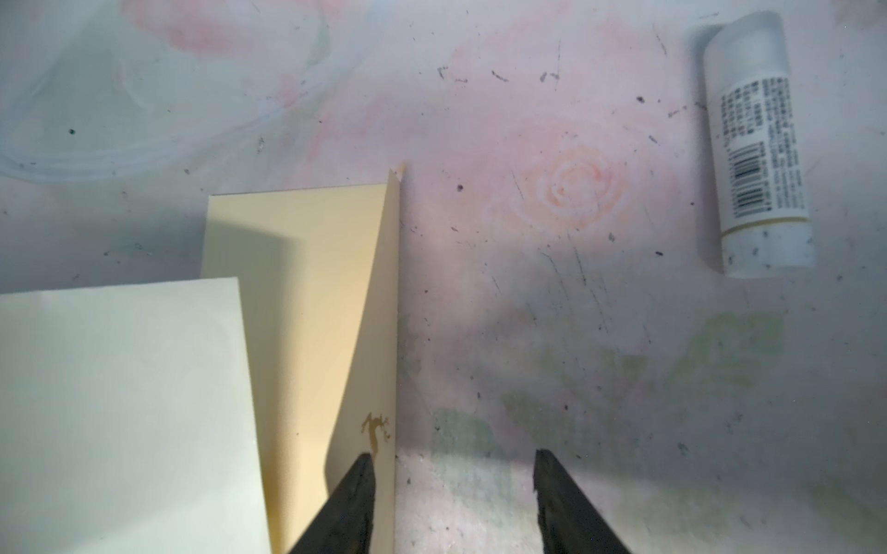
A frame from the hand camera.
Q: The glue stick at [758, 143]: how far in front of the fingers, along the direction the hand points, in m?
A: 0.068 meters.
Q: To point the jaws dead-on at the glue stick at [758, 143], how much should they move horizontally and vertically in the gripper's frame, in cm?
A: Right: 11.9 centimeters, up: 8.1 centimeters.
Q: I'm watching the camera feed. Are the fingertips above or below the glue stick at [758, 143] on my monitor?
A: Below.
